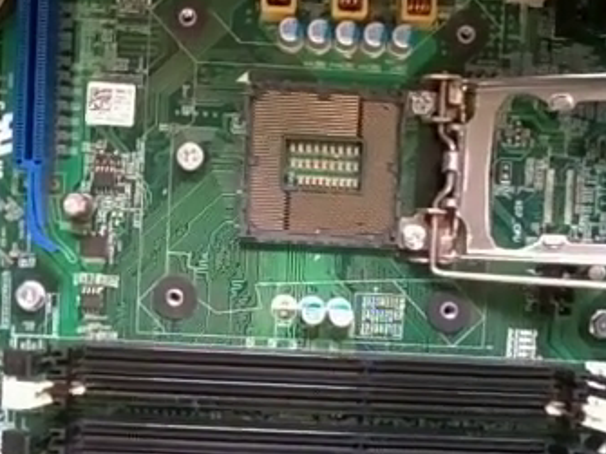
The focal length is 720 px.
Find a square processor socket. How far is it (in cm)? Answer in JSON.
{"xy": [324, 145], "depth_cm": 19.3}
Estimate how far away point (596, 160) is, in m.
0.195
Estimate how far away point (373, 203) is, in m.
0.193
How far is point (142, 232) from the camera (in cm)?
19.4
